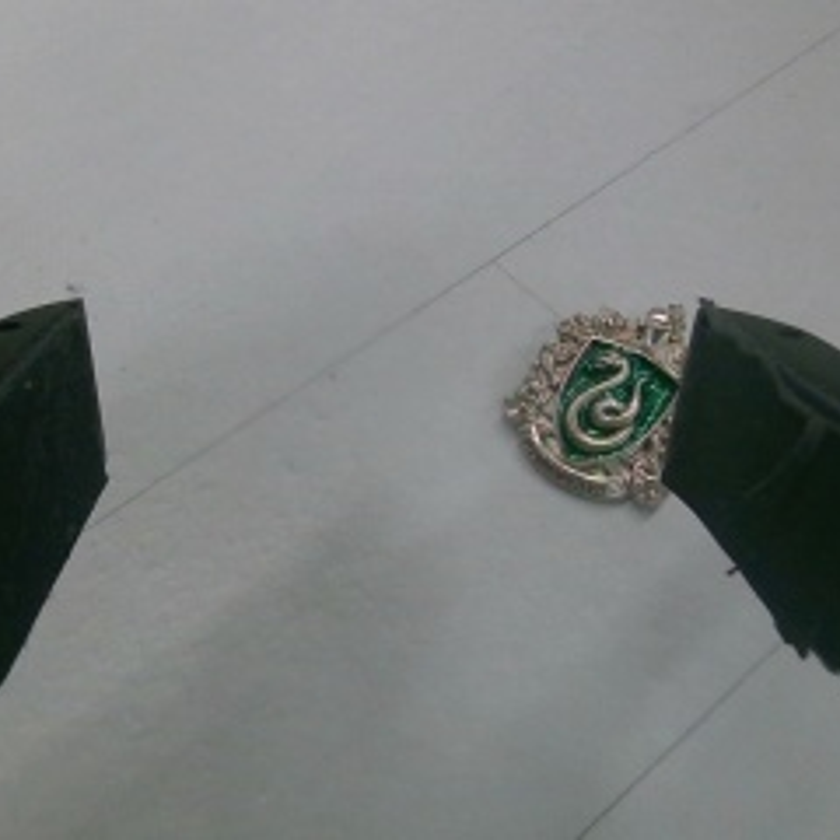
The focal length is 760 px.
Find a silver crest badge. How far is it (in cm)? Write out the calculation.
Location: (589, 404)
Edges: (577, 492), (606, 308)
Size in pixels = √((606 − 577)² + (492 − 308)²) = 186 px
Actual size ≈ 3.6 cm
Distance = focal length × actual size ÷ size in pixels = 760 × 3.6 ÷ 186 = 14.7 cm
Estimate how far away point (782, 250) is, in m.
0.17
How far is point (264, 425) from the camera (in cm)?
15.7
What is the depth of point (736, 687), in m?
0.12
